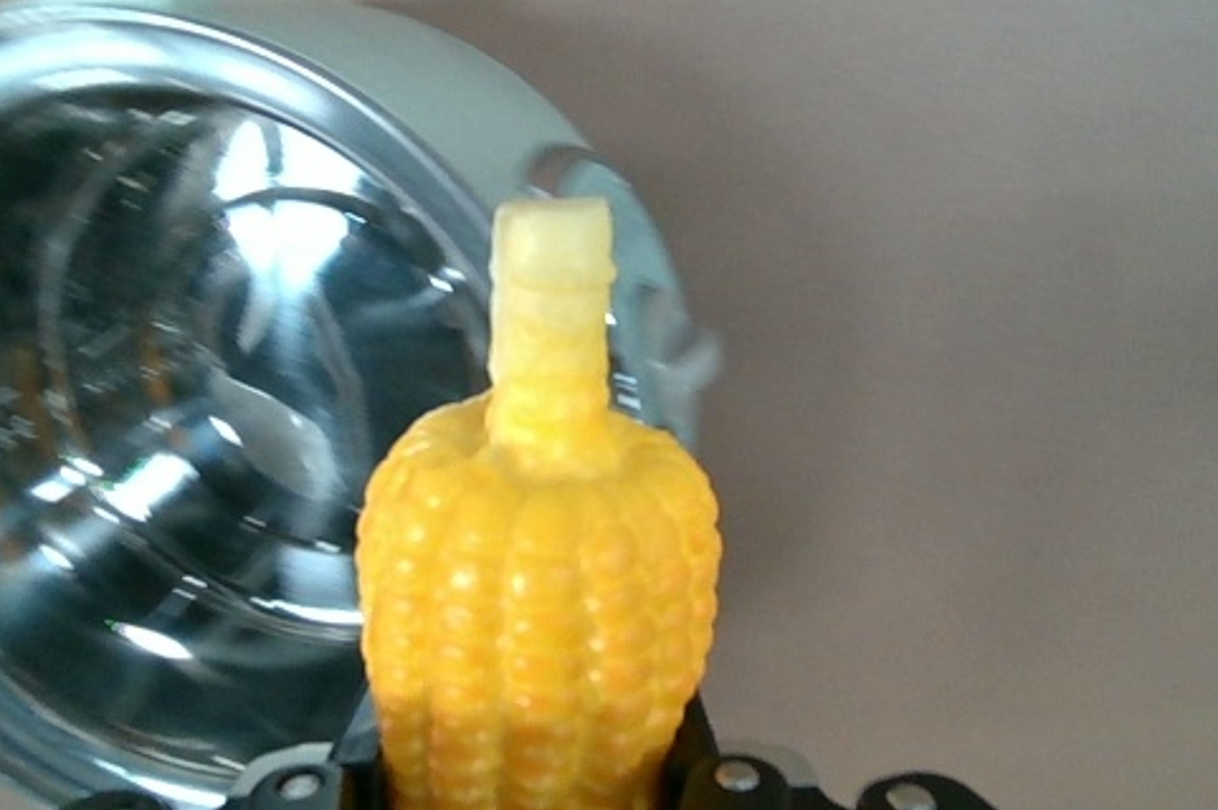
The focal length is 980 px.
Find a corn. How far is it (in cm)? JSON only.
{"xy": [535, 530], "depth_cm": 11.5}
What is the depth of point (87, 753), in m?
0.282
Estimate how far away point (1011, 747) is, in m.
0.377
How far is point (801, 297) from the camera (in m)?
0.341
